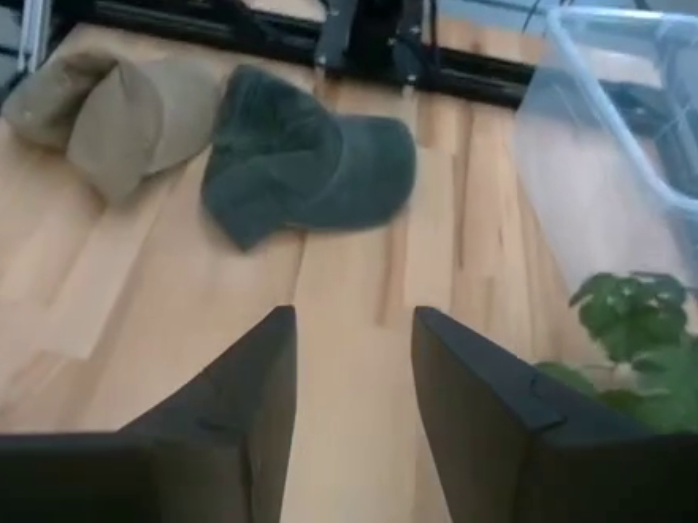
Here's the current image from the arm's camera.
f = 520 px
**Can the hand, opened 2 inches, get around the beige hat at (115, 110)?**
No.

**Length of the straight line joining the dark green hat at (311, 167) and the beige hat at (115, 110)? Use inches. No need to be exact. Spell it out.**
Seven inches.

